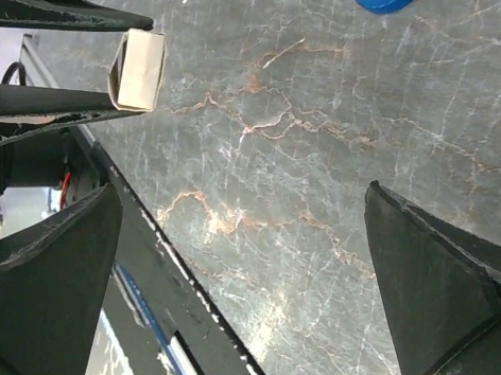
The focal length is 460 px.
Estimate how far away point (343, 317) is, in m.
0.21
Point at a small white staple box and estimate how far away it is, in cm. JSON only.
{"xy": [137, 70], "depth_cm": 17.2}
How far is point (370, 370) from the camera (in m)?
0.20
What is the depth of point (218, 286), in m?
0.29
